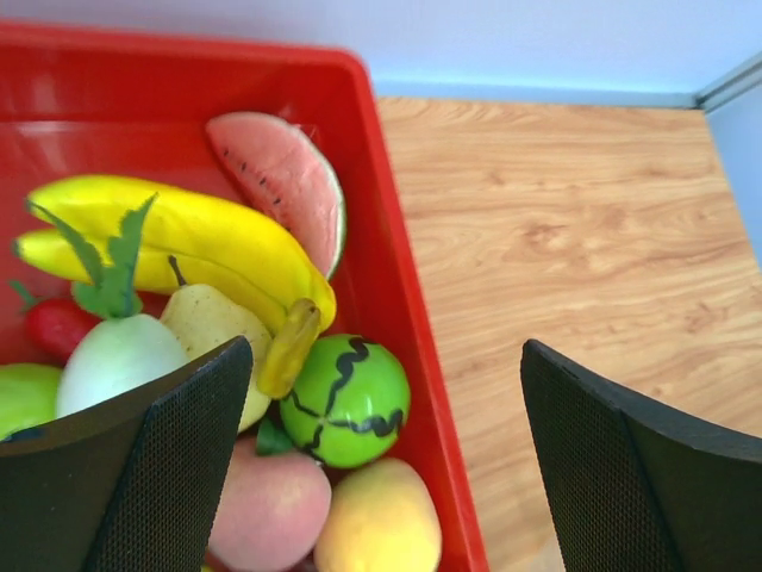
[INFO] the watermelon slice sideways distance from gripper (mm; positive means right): -73
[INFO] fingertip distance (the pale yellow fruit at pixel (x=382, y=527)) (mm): 164
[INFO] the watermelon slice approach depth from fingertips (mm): 197
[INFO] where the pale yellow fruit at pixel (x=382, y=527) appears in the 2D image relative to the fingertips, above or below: below
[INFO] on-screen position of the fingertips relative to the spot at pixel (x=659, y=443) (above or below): above
